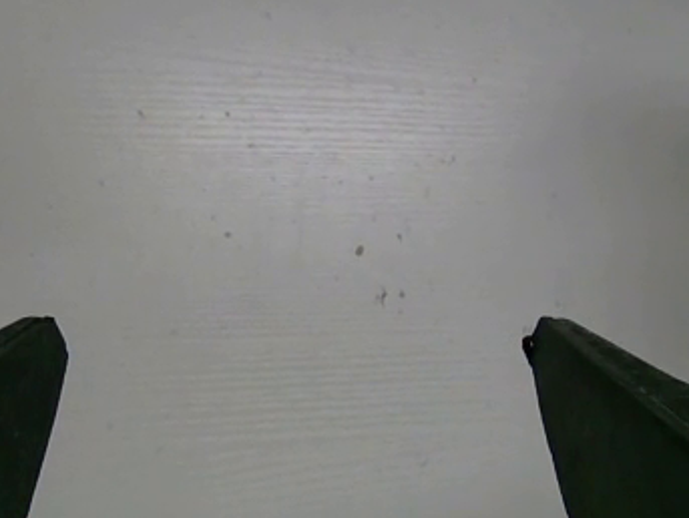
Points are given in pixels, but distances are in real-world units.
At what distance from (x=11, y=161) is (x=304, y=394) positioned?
18.0 cm

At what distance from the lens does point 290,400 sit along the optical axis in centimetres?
39.3

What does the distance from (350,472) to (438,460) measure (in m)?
0.05

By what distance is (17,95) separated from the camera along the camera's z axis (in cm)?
36.7

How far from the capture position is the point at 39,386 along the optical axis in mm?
136

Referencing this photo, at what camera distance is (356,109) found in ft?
1.40

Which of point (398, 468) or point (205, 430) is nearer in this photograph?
point (205, 430)

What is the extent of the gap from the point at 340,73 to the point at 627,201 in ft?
0.64

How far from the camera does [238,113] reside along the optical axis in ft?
1.33

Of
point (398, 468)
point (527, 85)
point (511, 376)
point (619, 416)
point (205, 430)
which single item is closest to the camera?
point (619, 416)

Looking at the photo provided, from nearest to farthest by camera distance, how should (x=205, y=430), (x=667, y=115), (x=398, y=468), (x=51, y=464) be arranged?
1. (x=51, y=464)
2. (x=205, y=430)
3. (x=398, y=468)
4. (x=667, y=115)

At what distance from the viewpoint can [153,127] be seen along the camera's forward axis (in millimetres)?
388

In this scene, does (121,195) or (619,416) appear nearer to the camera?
(619,416)

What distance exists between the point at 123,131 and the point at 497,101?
214 mm

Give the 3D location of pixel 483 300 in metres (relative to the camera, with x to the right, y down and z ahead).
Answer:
(0.076, 0.023, 0.438)

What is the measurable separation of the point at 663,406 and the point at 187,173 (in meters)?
0.32

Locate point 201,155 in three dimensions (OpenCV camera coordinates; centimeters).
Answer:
(-7.2, -5.2, 39.5)

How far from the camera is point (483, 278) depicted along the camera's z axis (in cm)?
44.0

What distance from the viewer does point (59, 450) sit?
1.157 ft

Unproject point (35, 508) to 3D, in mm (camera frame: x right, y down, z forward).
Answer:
(-137, 111, 346)

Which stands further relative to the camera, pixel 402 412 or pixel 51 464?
pixel 402 412

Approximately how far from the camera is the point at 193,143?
15.52 inches

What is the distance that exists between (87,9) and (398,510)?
29.8 centimetres
